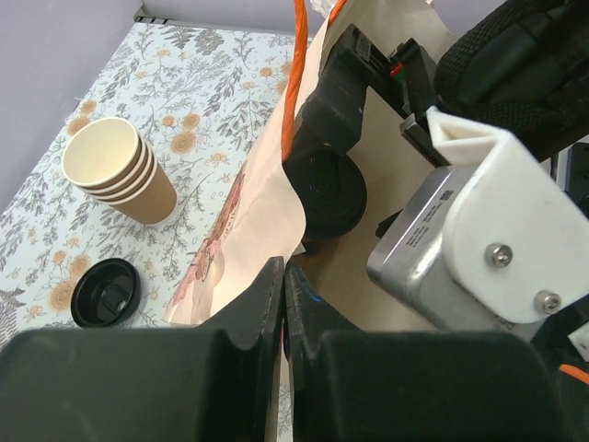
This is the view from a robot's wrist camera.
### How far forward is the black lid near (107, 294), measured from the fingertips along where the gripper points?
135 mm

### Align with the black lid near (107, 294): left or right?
left

